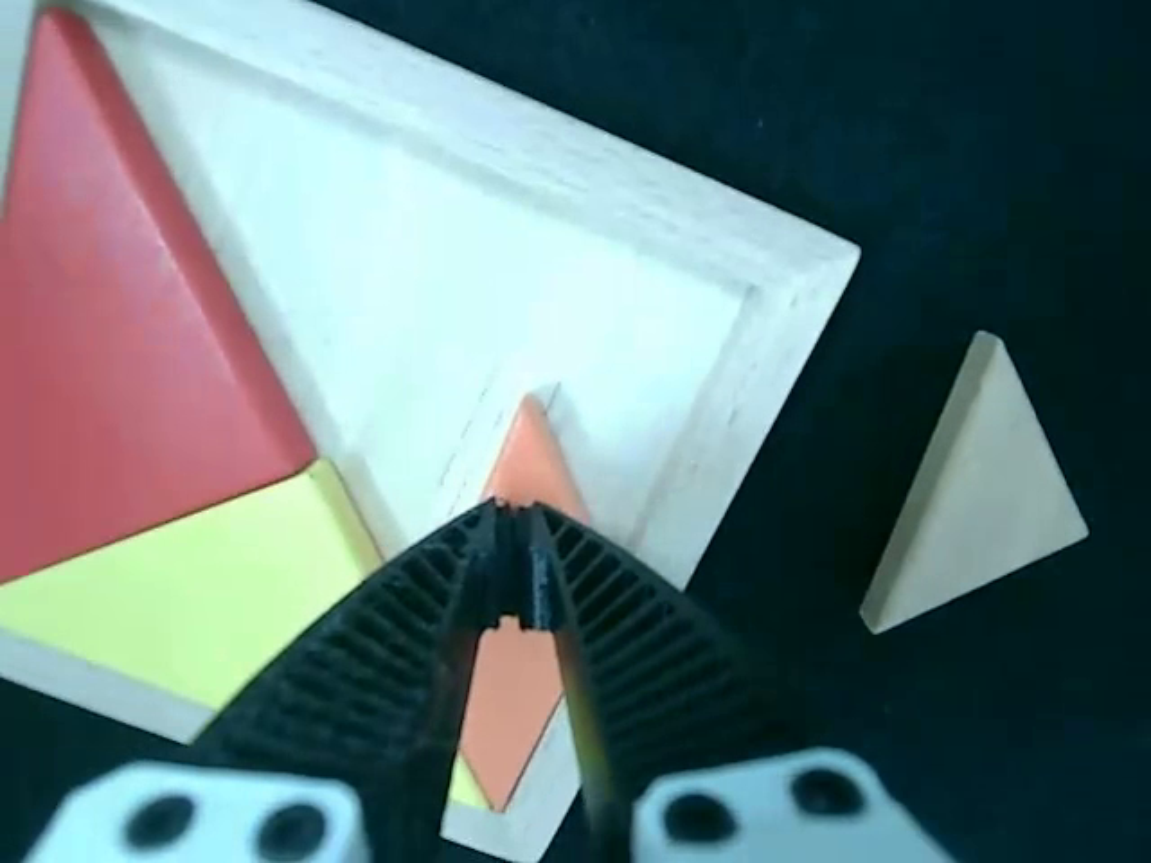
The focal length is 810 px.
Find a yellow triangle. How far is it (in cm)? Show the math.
Pixel: (200, 594)
Edge pixels: (81, 657), (374, 547)
Size in pixels = sqrt((374 - 81)^2 + (657 - 547)^2) = 313 px
True size: about 5.3 cm
Depth = focal length * true size / size in pixels = 810 * 5.3 / 313 = 13.7 cm
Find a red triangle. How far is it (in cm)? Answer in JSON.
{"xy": [128, 340], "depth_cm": 11.8}
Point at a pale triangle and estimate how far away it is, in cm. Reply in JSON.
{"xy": [979, 486], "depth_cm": 11.9}
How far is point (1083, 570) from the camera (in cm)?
13.1
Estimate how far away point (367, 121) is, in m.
0.11
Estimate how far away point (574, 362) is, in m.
0.12
